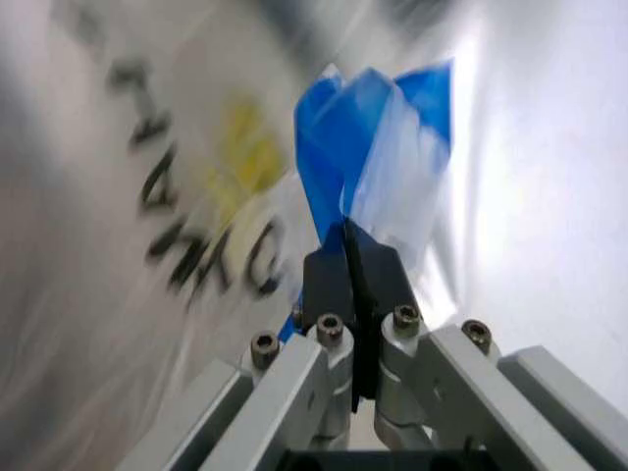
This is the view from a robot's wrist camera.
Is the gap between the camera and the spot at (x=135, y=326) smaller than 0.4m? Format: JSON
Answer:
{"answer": true}
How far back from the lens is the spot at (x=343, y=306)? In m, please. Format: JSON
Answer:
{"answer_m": 0.097}
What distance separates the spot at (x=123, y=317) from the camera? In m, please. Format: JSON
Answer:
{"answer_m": 0.264}
